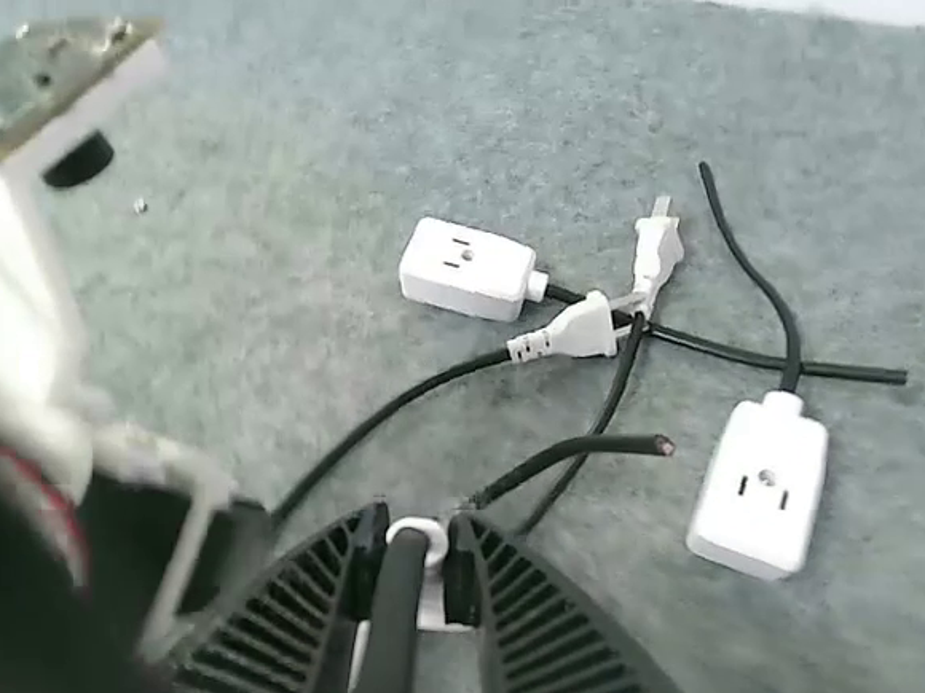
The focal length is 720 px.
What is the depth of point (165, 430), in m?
0.280
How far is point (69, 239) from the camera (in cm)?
34.9
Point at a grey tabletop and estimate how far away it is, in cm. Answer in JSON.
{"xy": [260, 160], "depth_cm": 36.1}
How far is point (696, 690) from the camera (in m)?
0.205
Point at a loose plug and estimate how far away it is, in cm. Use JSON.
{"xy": [578, 333], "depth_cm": 25.9}
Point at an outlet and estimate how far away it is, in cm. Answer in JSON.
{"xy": [466, 268], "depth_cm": 27.5}
